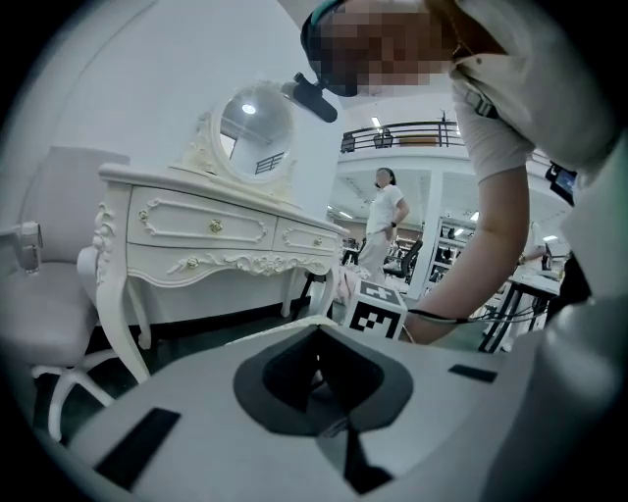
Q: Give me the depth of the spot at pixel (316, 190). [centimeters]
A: approximately 115.4 cm
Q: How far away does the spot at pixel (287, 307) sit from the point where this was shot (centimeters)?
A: approximately 112.6 cm
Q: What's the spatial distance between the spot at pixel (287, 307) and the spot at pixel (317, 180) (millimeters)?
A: approximately 1051 mm
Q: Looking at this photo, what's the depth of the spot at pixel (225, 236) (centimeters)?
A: approximately 35.3 cm
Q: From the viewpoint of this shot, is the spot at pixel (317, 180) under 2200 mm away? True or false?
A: true
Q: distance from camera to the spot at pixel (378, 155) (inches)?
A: approximately 104.0 in
